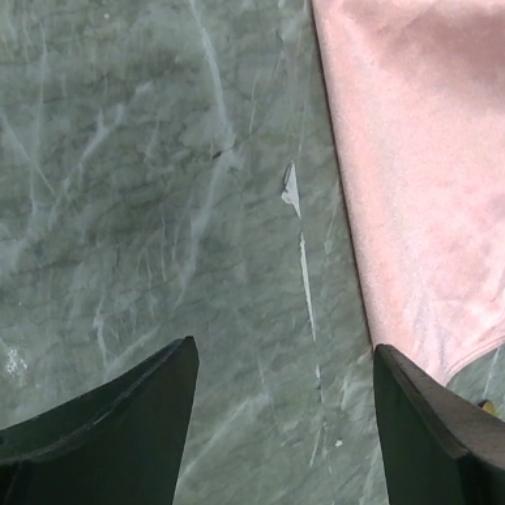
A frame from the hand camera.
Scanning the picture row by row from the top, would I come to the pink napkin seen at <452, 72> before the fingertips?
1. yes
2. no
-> 1.
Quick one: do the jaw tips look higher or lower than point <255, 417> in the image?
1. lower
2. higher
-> 2.
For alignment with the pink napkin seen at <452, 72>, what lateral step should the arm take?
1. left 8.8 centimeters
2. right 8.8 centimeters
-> 2.
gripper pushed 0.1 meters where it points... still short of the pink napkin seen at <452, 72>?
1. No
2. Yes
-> 2.
